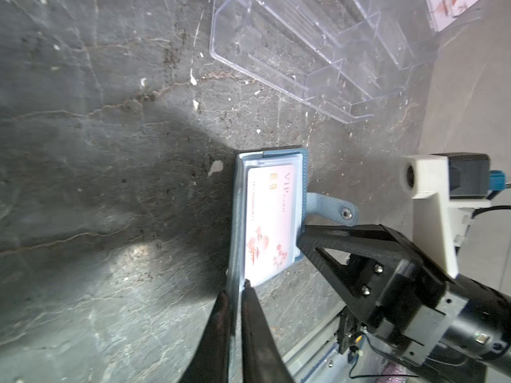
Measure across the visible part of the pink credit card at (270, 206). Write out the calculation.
True size ~ 8.8 cm
Endpoints: (269, 278), (272, 166)
Apparent size = sqrt((272 - 269)**2 + (278 - 166)**2) = 112 px
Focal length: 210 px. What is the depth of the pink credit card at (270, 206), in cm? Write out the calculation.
Depth = focal length * true size / apparent size = 210 * 8.8 / 112 = 16.5 cm
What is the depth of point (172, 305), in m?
0.135
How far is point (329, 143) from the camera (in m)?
0.239
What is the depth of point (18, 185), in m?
0.084
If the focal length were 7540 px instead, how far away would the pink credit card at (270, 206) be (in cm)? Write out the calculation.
Depth = focal length * true size / apparent size = 7540 * 8.8 / 112 = 592.4 cm
